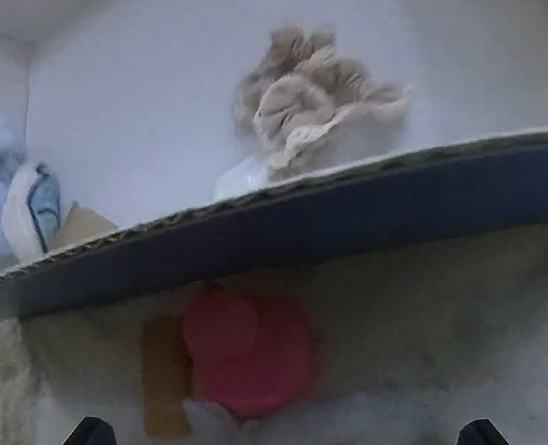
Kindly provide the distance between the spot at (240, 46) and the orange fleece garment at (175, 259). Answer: orange fleece garment not visible
